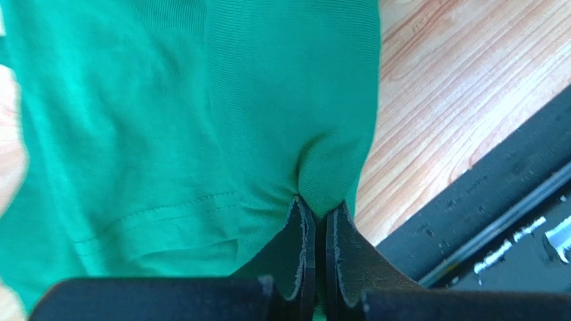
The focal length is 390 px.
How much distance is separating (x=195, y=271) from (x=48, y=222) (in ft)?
0.24

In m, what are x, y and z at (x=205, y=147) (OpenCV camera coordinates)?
(-0.036, -0.006, 0.178)

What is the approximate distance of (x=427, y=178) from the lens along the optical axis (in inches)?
6.78

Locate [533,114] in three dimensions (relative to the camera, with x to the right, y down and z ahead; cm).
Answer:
(10.8, -2.0, 15.8)

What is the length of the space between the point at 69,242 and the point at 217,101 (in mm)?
109

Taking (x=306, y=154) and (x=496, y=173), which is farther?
(x=496, y=173)

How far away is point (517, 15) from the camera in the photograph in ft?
0.49

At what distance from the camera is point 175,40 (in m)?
0.17

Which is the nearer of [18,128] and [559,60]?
[559,60]

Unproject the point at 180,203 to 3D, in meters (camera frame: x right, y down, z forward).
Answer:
(-0.048, 0.020, 0.185)

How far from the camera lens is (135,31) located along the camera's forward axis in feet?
0.55

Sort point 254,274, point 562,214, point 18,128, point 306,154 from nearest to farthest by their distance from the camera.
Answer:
1. point 254,274
2. point 306,154
3. point 562,214
4. point 18,128

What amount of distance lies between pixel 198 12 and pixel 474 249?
6.53 inches

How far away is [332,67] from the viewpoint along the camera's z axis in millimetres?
134

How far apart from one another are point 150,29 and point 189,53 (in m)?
0.02

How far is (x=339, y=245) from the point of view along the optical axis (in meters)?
0.10

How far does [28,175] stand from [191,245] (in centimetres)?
8.5

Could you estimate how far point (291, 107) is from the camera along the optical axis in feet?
0.45

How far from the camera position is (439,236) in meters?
0.18

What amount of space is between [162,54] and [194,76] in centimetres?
1.6

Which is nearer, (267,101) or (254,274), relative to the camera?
(254,274)

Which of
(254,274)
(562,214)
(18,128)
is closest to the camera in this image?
(254,274)

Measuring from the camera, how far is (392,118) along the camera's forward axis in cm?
16.9
